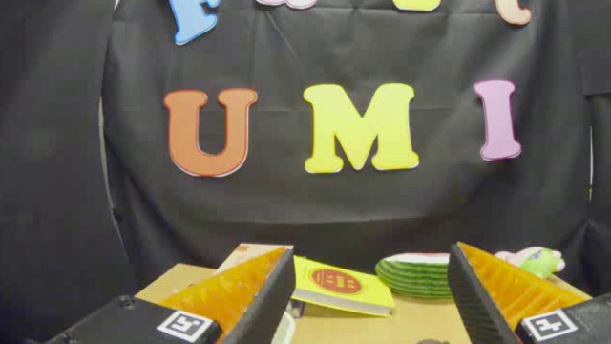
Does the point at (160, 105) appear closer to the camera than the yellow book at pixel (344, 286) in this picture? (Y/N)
N.

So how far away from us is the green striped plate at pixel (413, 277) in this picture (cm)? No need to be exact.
Maybe 71cm.

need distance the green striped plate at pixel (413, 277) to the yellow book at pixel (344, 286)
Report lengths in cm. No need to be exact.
Roughly 17cm in a straight line.

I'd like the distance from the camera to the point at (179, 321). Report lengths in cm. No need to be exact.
8cm, roughly.

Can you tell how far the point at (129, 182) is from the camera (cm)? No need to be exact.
108cm.

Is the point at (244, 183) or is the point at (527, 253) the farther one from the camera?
The farther one is the point at (244, 183).

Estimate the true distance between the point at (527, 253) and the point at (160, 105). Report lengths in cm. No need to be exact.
~130cm

